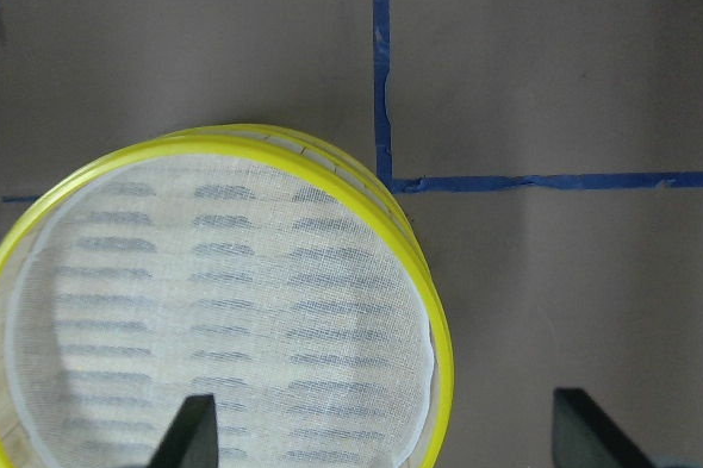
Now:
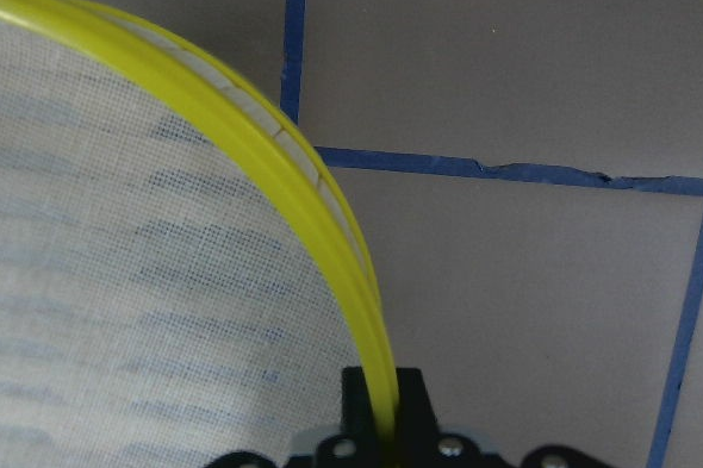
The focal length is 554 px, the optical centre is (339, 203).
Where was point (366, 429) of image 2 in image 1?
on the gripper
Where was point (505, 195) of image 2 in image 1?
out of view
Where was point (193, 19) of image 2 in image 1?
[688, 77]
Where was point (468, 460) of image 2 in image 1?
on the gripper
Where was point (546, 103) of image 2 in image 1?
out of view
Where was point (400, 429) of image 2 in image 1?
on the gripper
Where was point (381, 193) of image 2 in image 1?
out of view
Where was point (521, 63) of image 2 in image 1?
out of view
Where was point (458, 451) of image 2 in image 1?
on the gripper
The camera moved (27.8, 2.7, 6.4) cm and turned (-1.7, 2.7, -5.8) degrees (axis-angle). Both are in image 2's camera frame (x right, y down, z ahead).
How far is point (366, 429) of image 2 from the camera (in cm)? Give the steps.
Same point in image 1: it moves with the camera, so can't triangulate
Depth ≈ 12.5 cm
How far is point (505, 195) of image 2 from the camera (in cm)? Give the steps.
Same point in image 1: out of view, so can't triangulate
Depth ≈ 29.9 cm
